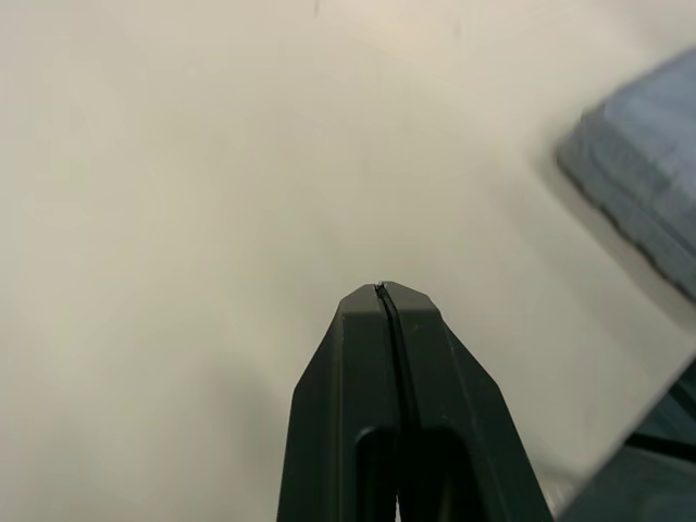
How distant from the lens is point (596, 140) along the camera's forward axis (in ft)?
0.677

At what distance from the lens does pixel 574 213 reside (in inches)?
7.90

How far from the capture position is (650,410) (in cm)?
17.2

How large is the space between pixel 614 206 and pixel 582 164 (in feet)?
0.084

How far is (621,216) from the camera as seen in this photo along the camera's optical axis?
0.668ft

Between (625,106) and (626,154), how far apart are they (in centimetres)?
3.1

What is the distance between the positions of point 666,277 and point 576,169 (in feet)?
0.216

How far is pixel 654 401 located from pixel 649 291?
0.160 feet

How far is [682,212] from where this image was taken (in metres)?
0.190

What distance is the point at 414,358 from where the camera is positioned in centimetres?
6.4

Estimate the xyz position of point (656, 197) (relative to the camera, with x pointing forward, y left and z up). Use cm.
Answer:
(19.5, -14.8, 3.0)

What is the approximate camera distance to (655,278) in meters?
0.193

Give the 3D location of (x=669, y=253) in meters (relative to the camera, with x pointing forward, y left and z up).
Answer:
(0.192, -0.153, 0.003)

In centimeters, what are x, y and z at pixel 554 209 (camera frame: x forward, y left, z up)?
(19.9, -10.2, 2.5)

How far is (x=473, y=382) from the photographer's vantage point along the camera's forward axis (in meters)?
0.064

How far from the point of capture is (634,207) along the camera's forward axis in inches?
7.86

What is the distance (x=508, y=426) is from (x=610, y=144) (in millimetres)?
197
